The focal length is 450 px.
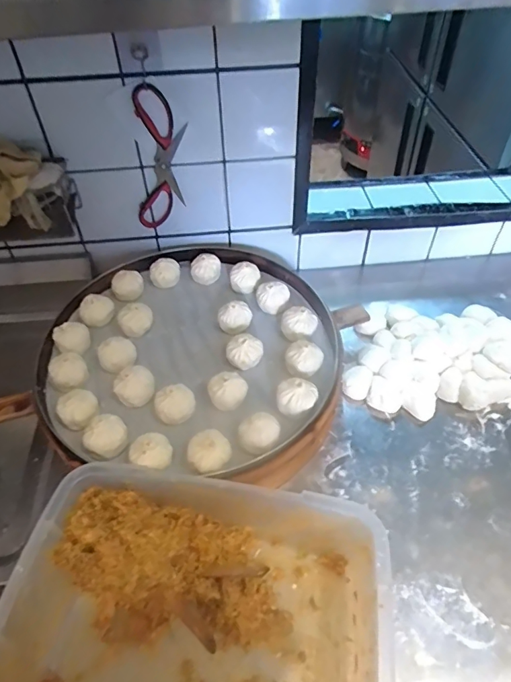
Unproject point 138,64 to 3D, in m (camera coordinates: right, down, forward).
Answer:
(-0.183, -0.430, 0.705)

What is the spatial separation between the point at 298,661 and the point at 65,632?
0.939ft

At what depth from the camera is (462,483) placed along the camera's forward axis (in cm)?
69.3

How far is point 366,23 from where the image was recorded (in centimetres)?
235.6

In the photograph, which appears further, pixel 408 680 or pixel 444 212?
pixel 444 212

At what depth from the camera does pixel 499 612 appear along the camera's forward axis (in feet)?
1.89

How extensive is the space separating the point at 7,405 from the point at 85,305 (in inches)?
8.28

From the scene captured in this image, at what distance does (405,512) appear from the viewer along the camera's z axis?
668mm

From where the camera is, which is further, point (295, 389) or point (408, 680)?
point (295, 389)

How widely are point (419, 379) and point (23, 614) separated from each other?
2.203 ft

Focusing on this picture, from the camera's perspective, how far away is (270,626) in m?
0.57

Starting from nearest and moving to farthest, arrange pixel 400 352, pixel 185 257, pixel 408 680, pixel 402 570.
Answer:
pixel 408 680, pixel 402 570, pixel 400 352, pixel 185 257

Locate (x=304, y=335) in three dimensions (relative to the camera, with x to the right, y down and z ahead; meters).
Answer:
(0.084, -0.009, 0.776)

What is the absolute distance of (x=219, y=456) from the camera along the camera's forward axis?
2.012 ft

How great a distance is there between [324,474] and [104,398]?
1.218ft

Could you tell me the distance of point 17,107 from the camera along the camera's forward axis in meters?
0.78

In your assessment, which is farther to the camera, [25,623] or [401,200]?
[401,200]

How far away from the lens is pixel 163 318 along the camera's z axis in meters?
0.86

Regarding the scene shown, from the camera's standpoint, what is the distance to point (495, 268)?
1.08 m

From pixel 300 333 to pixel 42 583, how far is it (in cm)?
50.8

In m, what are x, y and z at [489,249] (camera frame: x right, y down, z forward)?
(0.544, -0.214, 1.054)

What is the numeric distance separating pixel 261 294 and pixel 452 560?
505 millimetres

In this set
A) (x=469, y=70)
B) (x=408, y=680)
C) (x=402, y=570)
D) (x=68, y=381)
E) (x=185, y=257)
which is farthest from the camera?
(x=469, y=70)
